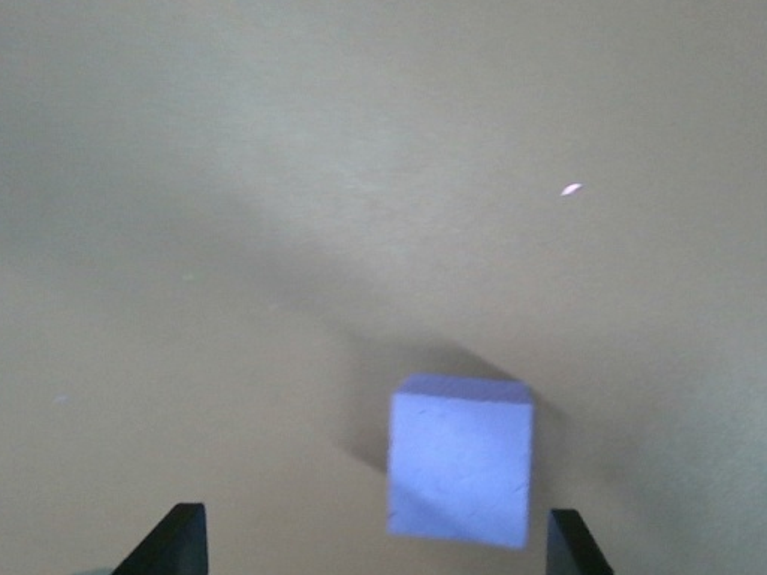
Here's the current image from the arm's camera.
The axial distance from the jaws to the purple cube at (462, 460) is 8.2 cm.
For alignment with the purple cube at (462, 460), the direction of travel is right.
